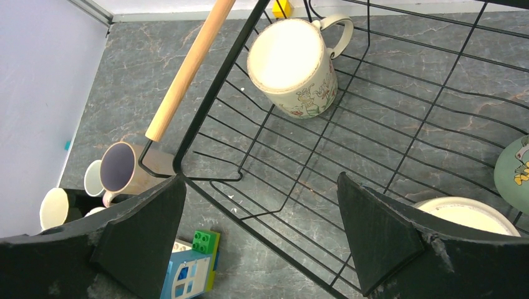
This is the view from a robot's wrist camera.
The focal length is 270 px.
### Is the green toy block located at x=204, y=238 found to the left or right of the cream ceramic mug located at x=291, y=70 in this wrist-cam image?
left

### Quick check: is the green toy block located at x=204, y=238 too wide for fingers that open to 21 millimeters? Write 1 for yes and 0 for no.
1

### Relative to where the cream ceramic mug is in the frame, is the green toy block located at x=204, y=238 up or down?
down

